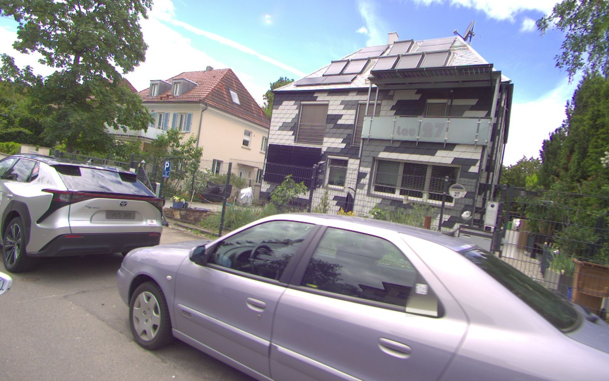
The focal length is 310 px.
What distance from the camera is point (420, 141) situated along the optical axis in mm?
12533

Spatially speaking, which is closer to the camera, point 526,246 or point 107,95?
point 526,246

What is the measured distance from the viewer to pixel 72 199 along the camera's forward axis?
160 inches

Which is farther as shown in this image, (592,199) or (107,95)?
(107,95)

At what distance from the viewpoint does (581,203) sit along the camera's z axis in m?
8.50

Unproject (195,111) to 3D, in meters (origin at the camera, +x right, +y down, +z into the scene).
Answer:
(-7.99, -6.10, 22.62)

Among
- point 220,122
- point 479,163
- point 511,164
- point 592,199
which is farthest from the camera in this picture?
point 511,164

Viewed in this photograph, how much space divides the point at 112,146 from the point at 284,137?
973cm

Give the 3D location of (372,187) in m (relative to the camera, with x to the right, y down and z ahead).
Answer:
(2.97, -0.51, 13.90)

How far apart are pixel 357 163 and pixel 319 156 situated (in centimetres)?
220

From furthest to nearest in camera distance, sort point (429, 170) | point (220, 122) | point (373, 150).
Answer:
1. point (220, 122)
2. point (373, 150)
3. point (429, 170)

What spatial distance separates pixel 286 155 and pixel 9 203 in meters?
13.8

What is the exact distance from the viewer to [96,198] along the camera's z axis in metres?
4.27

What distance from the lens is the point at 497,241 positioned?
182 inches

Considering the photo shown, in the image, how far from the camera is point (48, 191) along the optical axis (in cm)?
420

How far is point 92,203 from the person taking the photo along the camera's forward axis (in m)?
4.24

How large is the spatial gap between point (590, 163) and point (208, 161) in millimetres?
21393

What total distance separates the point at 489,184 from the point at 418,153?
300cm

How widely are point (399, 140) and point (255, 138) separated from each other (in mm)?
16901

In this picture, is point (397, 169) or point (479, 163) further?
point (397, 169)

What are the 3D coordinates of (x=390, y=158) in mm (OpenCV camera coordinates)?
(3630, -1656, 13436)

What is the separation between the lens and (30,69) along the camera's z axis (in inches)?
599

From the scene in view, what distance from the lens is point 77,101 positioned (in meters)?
16.8
